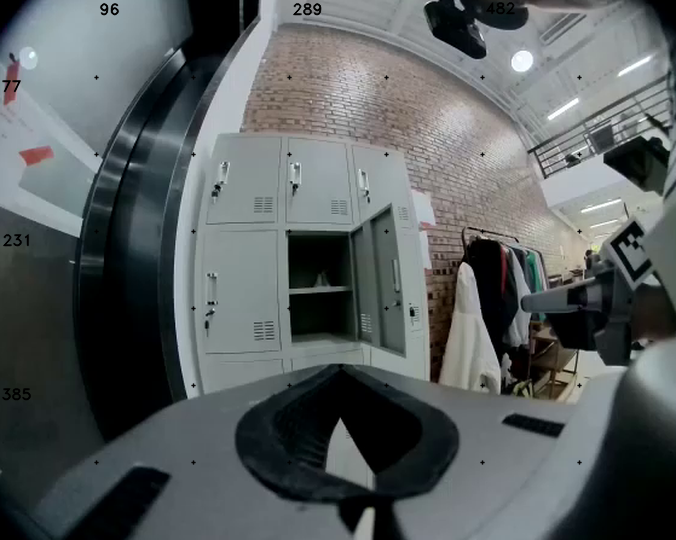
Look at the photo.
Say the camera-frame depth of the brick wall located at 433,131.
166.3 centimetres

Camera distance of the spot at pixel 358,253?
65.2 centimetres

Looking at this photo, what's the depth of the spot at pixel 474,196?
167.4 centimetres

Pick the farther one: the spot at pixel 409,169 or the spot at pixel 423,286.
the spot at pixel 409,169

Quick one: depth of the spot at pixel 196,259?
52.6 centimetres

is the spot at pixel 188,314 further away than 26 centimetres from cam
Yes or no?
yes

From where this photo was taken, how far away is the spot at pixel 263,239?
60.2 centimetres

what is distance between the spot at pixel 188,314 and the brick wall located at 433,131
261.3 centimetres

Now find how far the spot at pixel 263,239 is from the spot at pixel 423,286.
67.9 centimetres

